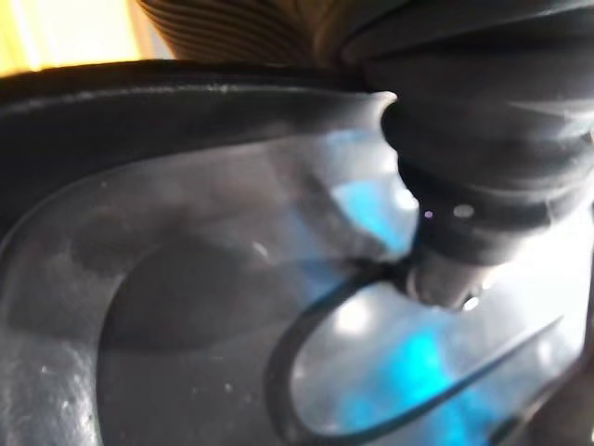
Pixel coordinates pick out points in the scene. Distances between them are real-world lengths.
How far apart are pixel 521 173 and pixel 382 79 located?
0.052 m

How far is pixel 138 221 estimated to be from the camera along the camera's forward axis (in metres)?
0.111

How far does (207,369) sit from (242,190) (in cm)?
8.4

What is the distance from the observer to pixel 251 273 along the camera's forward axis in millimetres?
139

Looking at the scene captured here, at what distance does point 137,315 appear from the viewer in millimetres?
117

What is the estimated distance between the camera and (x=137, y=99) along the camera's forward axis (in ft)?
0.280

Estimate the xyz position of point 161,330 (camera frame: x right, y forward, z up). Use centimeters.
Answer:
(-6.2, 12.2, -4.3)

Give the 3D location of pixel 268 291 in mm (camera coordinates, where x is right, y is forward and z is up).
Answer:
(-18, 143, -31)

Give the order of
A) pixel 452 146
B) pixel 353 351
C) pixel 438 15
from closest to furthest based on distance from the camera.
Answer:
pixel 438 15 < pixel 452 146 < pixel 353 351

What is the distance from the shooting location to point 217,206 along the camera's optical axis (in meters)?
0.124

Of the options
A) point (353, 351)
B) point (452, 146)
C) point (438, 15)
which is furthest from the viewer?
point (353, 351)

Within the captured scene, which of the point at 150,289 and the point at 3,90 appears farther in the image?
the point at 150,289

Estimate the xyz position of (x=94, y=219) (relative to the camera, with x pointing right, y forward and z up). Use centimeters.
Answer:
(-7.6, 10.2, 0.4)

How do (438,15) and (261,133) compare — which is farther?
(261,133)

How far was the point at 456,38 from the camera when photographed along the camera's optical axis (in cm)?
7.0

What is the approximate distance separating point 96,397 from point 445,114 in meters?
0.160

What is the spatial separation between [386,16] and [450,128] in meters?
0.039

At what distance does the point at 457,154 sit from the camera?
0.306 ft

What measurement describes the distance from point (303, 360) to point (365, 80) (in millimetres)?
140

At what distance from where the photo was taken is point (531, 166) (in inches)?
3.19

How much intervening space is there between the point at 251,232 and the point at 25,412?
0.098m

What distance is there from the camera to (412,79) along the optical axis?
0.292ft

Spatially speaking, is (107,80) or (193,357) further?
(193,357)
